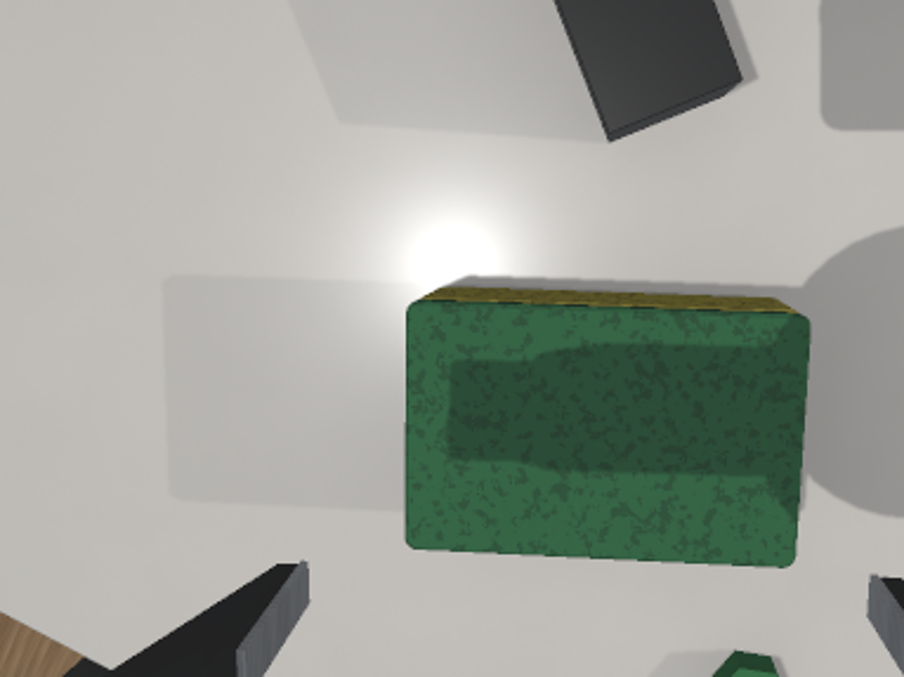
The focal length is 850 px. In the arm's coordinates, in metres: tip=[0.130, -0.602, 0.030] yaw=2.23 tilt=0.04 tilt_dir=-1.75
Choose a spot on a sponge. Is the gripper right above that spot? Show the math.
Sponge: pixel (605, 425)
Going straight down, the gripper lands at: (595, 442)
Gap right in the image ≈ 0.002 m
Gap up in the image ≈ 0.005 m
Image right, in the arm's axes = (cos(yaw), sin(yaw)) = (cos(2.23), sin(2.23)) = (-0.612, 0.790)
Image up, in the arm's axes = (-sin(yaw), cos(yaw)) = (-0.790, -0.612)
Move = gap right · image right + gap up · image up = 0.002 · (-0.612, 0.790) + 0.005 · (-0.790, -0.612) = (-0.005, -0.001) m
New position = tip + move = (0.130, -0.602) + (-0.005, -0.001) = (0.125, -0.603) m
Distance to move = √((-0.005)² + (-0.001)²) = 0.005 m
Lined up (within 0.02 m)? 0.005 < 0.02, so yes
